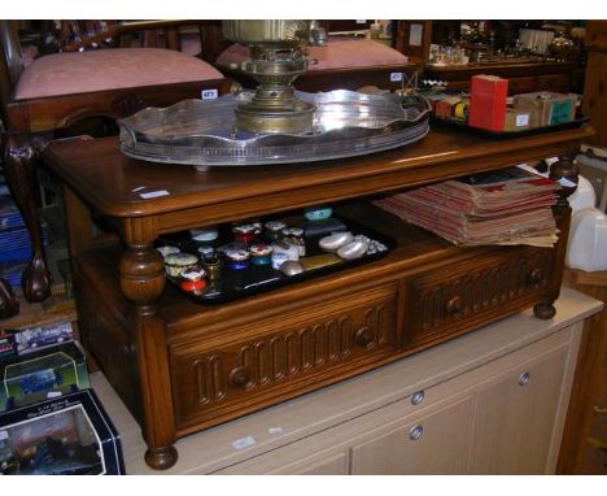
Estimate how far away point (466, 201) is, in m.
1.103
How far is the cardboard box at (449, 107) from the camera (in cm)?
113.3
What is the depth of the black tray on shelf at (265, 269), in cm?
93.1
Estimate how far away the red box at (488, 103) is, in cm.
104.8
